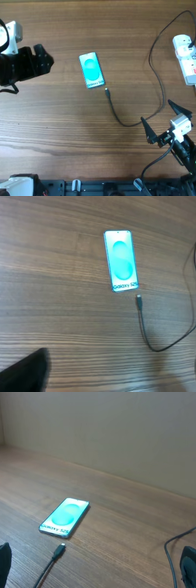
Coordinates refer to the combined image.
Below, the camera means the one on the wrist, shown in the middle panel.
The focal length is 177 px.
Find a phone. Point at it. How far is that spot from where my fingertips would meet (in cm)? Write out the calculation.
Where the fingertips would meet: pixel (123, 357), depth: about 9.5 cm
Phone: pixel (120, 260), depth: about 42.1 cm
Forward = object depth - fingertip depth = 42.1 - 9.5 = 32.6 cm
Right of the fingertips: about -0.9 cm
Down from the fingertips: about -11.5 cm
Total distance = sqrt(forward^2 + right^2 + down^2) = sqrt(32.6^2 + (-0.9)^2 + (-11.5)^2) = 34.6 cm
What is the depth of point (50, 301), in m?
0.36
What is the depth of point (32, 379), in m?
0.08
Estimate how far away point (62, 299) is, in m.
0.37
